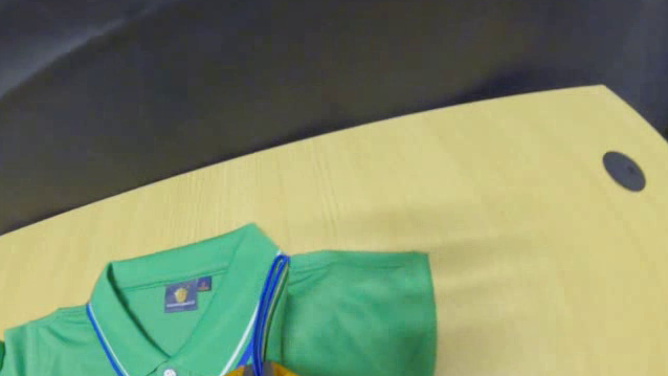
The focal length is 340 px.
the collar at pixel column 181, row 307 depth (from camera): 218 millimeters
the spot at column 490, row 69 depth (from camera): 312 millimeters
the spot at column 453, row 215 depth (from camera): 252 millimeters
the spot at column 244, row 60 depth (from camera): 255 millimeters
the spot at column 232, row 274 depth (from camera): 230 millimeters
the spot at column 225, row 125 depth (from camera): 302 millimeters
